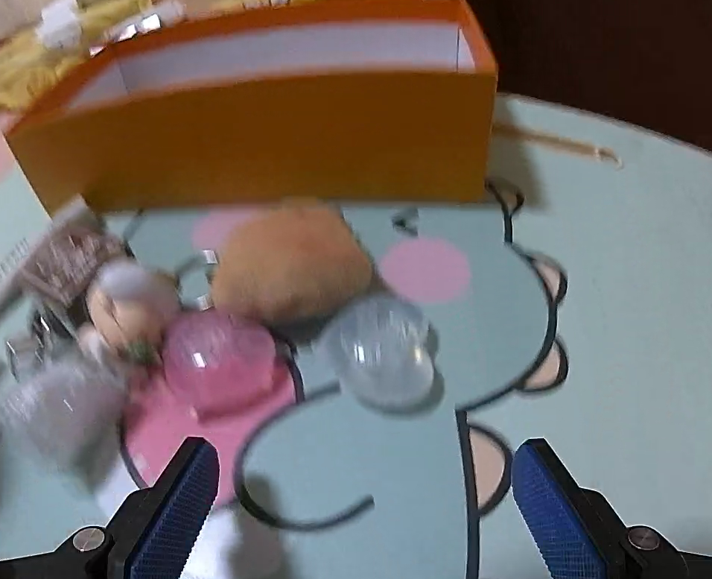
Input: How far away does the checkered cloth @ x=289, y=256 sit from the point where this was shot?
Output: I don't see the checkered cloth anywhere in the frame.
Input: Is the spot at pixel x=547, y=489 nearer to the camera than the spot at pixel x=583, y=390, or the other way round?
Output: the spot at pixel x=547, y=489
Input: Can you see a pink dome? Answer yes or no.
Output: yes
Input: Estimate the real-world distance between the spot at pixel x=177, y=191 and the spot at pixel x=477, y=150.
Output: approximately 13.6 cm
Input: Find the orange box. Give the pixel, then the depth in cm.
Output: x=281, y=138, 17.7 cm
